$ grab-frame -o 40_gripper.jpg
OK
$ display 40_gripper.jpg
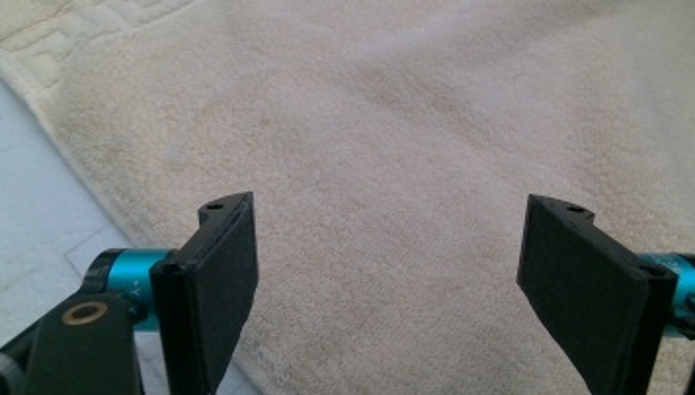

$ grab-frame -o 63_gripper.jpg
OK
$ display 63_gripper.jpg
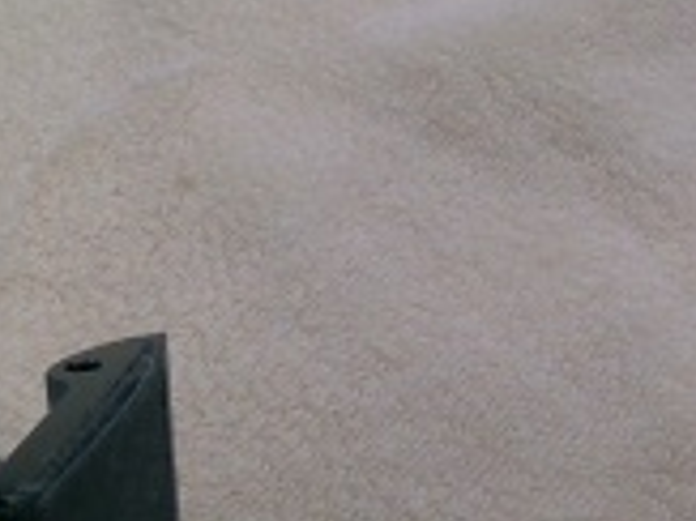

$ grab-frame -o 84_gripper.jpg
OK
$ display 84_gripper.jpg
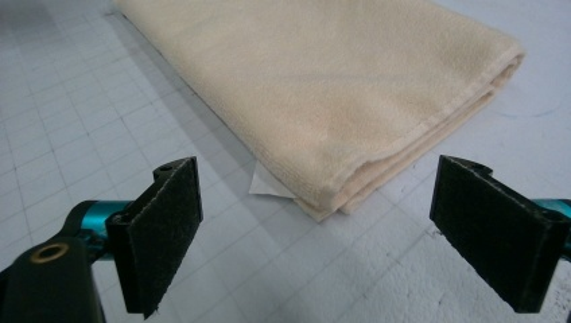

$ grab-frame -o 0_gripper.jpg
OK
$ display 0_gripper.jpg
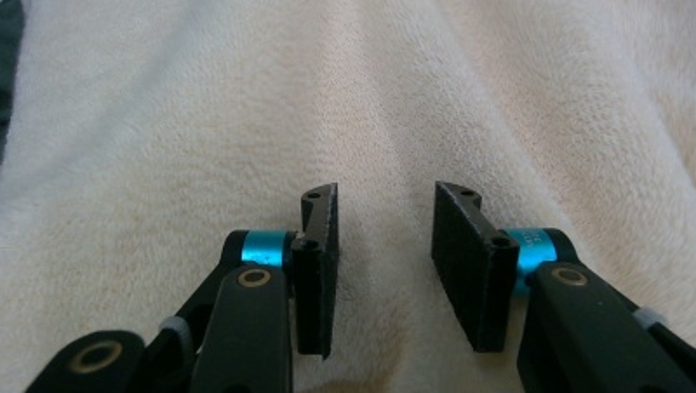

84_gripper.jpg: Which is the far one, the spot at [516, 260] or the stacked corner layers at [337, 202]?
the stacked corner layers at [337, 202]
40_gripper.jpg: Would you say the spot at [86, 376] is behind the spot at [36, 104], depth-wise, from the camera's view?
no
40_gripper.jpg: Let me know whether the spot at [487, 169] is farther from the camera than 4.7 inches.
yes
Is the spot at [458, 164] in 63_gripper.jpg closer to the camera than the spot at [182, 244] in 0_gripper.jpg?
no
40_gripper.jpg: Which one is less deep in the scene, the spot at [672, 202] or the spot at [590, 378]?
the spot at [590, 378]
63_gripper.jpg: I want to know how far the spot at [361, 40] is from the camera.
7.7 inches
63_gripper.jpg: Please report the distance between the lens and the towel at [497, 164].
6.8 inches
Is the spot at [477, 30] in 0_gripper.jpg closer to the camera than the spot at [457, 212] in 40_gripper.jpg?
no
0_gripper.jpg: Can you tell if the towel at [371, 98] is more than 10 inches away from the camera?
no
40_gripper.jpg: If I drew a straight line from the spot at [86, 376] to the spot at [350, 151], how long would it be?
4.7 inches
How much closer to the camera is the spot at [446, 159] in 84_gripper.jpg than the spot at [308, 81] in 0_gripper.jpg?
2.9 inches
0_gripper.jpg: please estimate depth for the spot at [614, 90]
5.6 inches
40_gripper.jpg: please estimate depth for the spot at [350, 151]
6.3 inches
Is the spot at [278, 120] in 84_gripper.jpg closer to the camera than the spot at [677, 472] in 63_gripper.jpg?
no
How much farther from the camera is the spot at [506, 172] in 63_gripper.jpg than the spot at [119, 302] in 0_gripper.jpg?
1.8 inches
